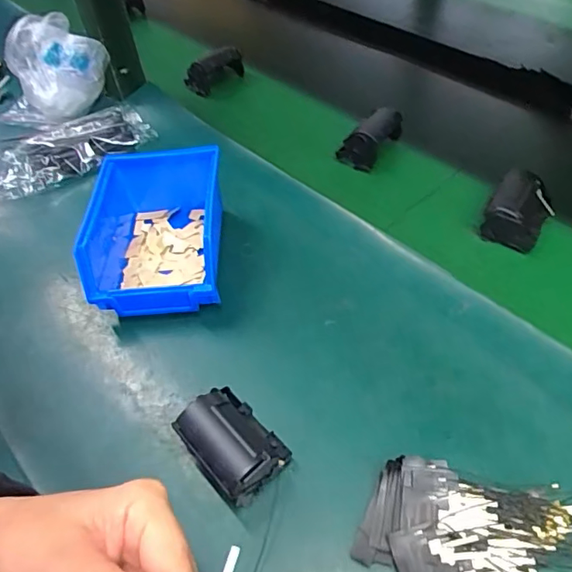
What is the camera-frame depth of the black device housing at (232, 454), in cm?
34.8
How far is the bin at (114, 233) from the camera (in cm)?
45.8
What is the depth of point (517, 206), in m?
0.445
